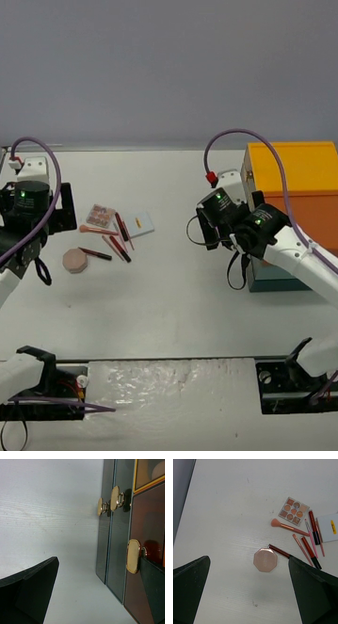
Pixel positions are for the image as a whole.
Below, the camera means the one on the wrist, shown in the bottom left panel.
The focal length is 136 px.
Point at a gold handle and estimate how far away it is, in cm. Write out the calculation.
Position in the image: (133, 556)
Edge pixels: (135, 573), (137, 540)
Apparent span = sqrt((137 - 135)^2 + (573 - 540)^2) = 33 px
Actual span: about 3.7 cm
Distance = focal length * actual span / apparent span = 136 * 3.7 / 33 = 15.2 cm
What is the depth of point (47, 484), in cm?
30.5
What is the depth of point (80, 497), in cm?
32.8
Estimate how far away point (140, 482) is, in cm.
17.3
